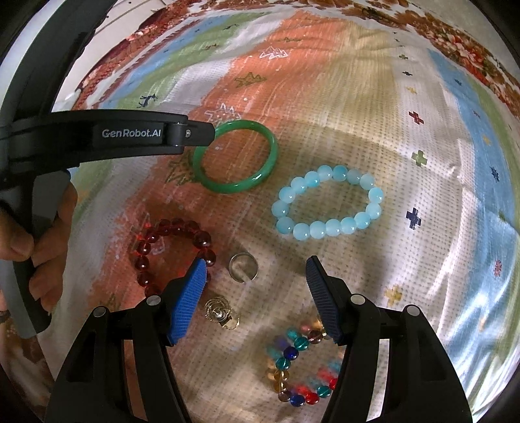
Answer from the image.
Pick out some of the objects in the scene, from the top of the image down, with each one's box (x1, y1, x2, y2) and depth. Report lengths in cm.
- green jade bangle: [192, 120, 279, 194]; 14.8 cm
- multicolored bead bracelet: [271, 165, 384, 241]; 13.3 cm
- dark red bead bracelet: [134, 218, 216, 297]; 13.4 cm
- silver ring: [228, 252, 258, 283]; 13.0 cm
- silver ring: [204, 296, 240, 330]; 12.0 cm

